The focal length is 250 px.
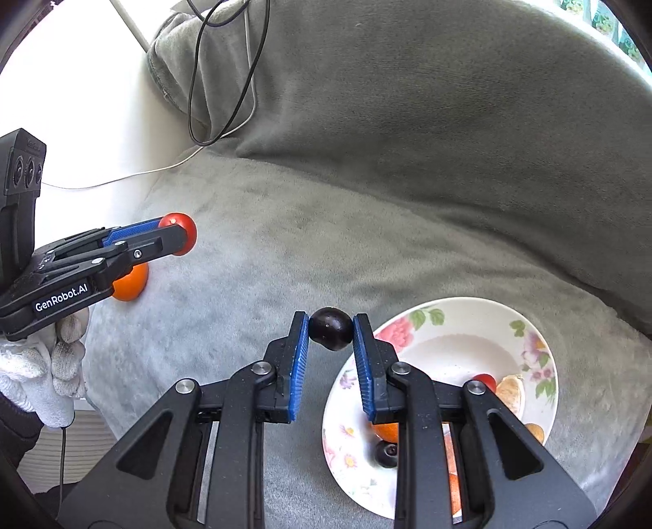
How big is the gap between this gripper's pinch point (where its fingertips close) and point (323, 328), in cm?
1.2

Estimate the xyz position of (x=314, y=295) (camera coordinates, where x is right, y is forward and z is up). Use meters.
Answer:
(-0.011, 0.209, -0.032)

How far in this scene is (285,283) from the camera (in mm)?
219

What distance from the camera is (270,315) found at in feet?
0.694

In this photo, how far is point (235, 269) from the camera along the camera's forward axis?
236mm

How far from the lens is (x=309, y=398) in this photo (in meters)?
0.178

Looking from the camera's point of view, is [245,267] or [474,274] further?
[245,267]

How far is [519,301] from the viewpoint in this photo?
16.4 centimetres

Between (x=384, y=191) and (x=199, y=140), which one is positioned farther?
(x=199, y=140)

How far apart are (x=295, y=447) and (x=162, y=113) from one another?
0.465m

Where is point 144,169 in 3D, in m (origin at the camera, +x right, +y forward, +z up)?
(-0.293, 0.303, 0.140)

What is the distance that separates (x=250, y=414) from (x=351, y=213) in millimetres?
199

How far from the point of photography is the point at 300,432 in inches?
6.58

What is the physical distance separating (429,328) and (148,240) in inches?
7.56

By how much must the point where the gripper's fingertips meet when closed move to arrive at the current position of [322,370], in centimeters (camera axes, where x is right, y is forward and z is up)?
(-0.5, 5.6, -5.3)

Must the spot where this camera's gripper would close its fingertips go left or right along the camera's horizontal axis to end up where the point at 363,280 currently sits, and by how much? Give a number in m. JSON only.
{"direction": "right", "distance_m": 0.028}

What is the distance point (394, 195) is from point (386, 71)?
0.441 feet

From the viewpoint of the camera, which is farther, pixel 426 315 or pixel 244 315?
pixel 244 315

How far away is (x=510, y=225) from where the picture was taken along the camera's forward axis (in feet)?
0.594

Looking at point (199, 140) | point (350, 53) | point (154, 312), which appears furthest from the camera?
point (199, 140)

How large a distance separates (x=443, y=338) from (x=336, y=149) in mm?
192

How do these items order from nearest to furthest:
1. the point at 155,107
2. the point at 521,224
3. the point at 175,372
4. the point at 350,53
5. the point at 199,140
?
1. the point at 350,53
2. the point at 521,224
3. the point at 175,372
4. the point at 155,107
5. the point at 199,140

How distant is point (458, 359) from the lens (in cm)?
15.9

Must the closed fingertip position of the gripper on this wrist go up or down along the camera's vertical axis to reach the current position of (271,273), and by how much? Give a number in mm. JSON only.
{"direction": "up", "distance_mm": 22}

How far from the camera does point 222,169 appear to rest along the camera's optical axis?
0.967 feet

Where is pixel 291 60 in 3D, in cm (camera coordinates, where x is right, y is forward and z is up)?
(-2.9, 15.4, 15.8)

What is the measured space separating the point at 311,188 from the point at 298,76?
0.375ft
